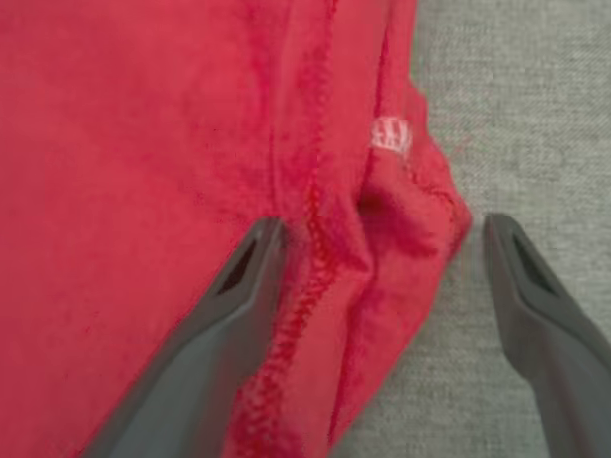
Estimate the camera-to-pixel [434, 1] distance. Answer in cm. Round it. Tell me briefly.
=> Pixel [434, 1] sits about 12 centimeters away.
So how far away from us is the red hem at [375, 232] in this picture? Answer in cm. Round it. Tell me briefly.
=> The camera is 10 centimeters from the red hem at [375, 232].
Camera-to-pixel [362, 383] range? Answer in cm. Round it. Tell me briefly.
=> Roughly 10 centimeters.
